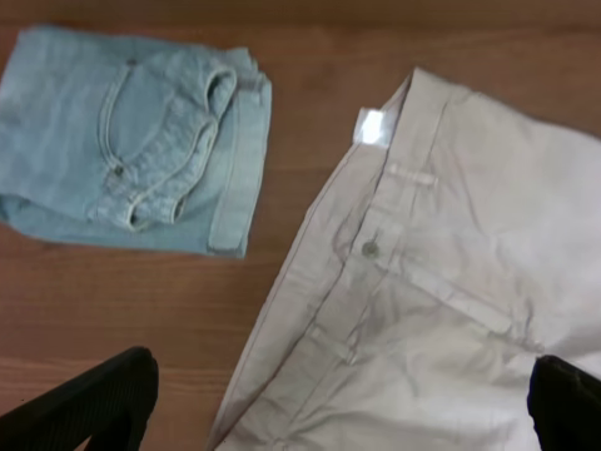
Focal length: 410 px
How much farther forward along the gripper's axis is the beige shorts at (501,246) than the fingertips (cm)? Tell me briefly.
Something like 29.8 centimeters.
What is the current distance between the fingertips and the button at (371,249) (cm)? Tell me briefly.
Looks like 33.0 centimeters.
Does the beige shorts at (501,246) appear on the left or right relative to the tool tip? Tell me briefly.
That's right.
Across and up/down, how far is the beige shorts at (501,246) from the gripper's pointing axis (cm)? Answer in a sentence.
The gripper should go 16.1 centimeters to the right and 13.1 centimeters down.
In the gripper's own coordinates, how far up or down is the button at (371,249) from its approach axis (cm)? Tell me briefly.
You'd move 13.6 centimeters down.
